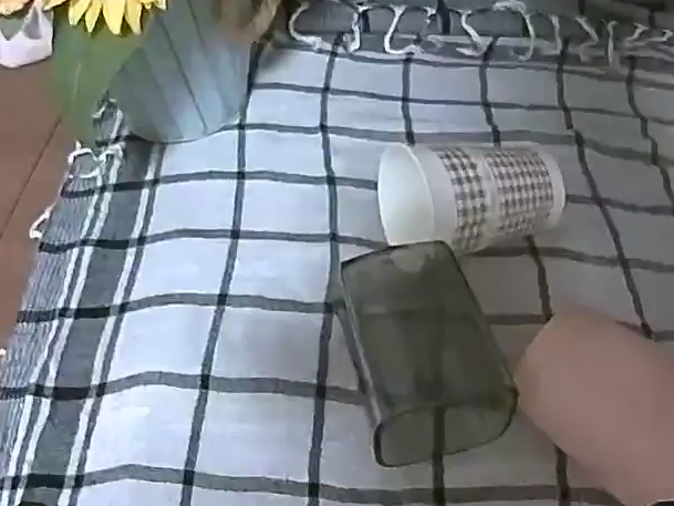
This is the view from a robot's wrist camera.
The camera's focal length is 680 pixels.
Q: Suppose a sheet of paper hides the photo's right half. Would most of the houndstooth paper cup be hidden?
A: yes
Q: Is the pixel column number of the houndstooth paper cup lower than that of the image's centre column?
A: no
